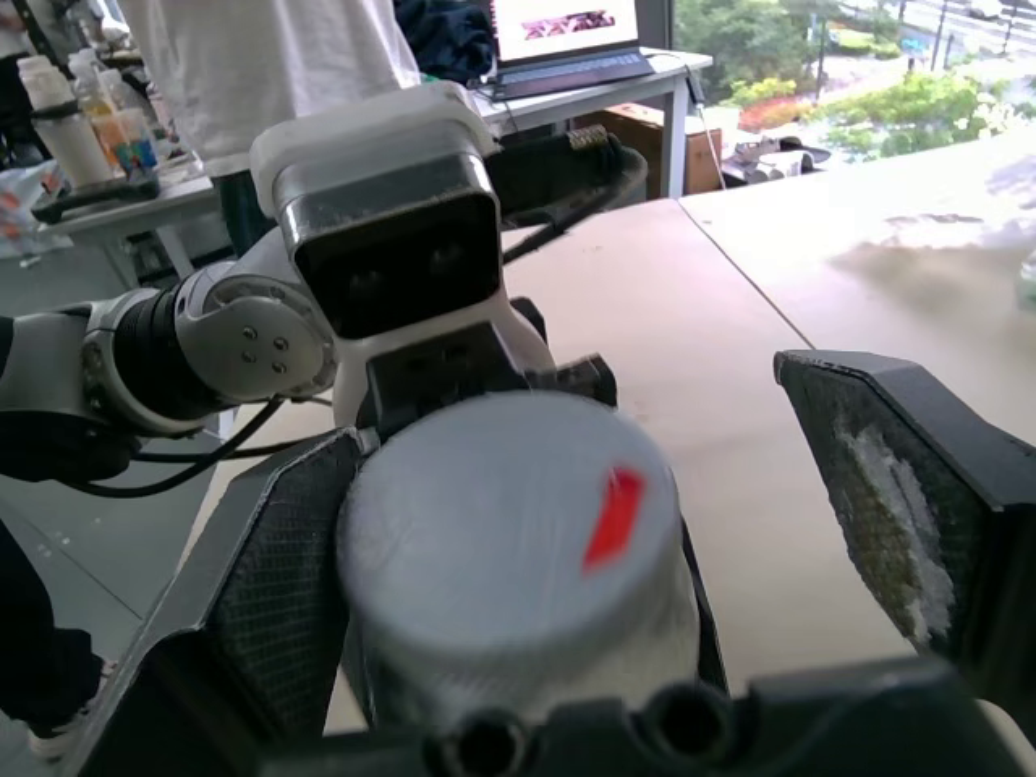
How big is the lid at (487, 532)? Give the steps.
Actual size ≈ 4.7 cm
Endpoints: (339, 532), (679, 532)
Apparent size = 679 - 339 = 340 px
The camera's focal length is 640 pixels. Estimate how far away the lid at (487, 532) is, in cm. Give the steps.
Depth = focal length * actual size / apparent size = 640 * 4.7 / 340 = 8.8 cm
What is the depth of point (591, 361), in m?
0.168
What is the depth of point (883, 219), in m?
0.531
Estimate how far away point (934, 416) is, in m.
0.068
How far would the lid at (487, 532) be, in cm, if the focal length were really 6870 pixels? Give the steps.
Depth = focal length * actual size / apparent size = 6870 * 4.7 / 340 = 95.0 cm
